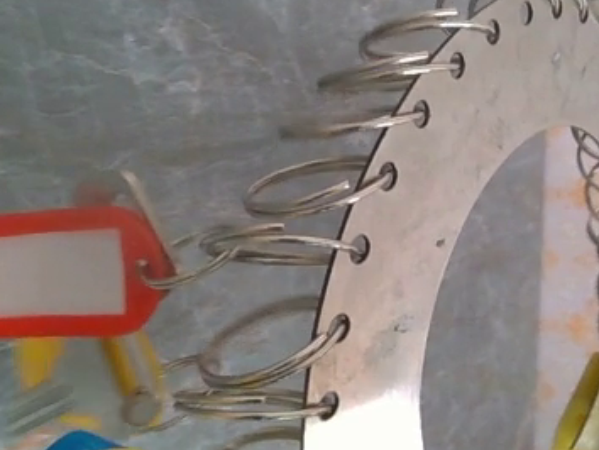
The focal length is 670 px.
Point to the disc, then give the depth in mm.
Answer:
(481,251), 517 mm

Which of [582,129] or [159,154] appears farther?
[159,154]

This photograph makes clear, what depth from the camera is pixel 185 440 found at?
26.6 centimetres

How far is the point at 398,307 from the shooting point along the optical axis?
107mm

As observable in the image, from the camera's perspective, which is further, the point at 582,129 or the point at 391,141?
the point at 582,129

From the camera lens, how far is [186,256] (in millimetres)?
268

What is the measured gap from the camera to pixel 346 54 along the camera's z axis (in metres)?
0.361

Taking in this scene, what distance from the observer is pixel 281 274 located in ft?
1.039

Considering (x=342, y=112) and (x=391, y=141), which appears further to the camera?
(x=342, y=112)

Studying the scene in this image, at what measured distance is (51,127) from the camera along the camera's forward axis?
0.724ft

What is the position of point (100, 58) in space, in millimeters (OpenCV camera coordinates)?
(-69, -58, 236)

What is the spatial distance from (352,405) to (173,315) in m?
0.168

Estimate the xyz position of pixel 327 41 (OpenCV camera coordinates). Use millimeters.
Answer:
(15, -96, 348)

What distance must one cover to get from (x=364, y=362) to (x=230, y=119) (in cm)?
20.1

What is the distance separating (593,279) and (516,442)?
0.190 meters

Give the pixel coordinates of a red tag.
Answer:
(49, 271)

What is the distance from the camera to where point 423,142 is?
10.3cm

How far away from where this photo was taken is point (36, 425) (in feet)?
0.707

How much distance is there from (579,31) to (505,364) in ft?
1.577
